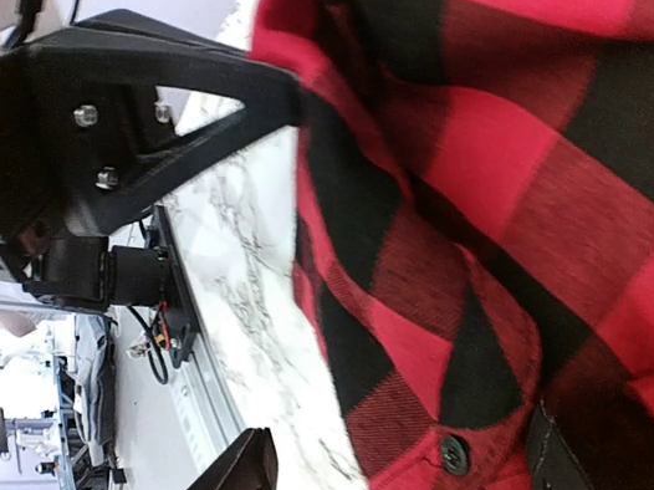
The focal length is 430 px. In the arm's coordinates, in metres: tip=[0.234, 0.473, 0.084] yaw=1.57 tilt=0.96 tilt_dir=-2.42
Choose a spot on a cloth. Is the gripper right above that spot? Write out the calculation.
Cloth: at (545, 173)
Where the gripper would land: (439, 435)
Error right in the image ≈ 0.029 m
Error up in the image ≈ 0.069 m
Image right, in the arm's axes = (cos(yaw), sin(yaw)) = (cos(1.57), sin(1.57)) = (0.001, 1.000)
Image up, in the arm's axes = (-sin(yaw), cos(yaw)) = (-1.000, 0.001)
Move = error right × image right + error up × image up = 0.029 × (0.001, 1.000) + 0.069 × (-1.000, 0.001) = (-0.069, 0.029) m
Target = tip + move = (0.234, 0.473) + (-0.069, 0.029) = (0.165, 0.502) m
Length of the move = √((-0.069)² + 0.029²) = 0.075 m
Lined up (within 0.02 m)? 0.075 ≥ 0.02, so no
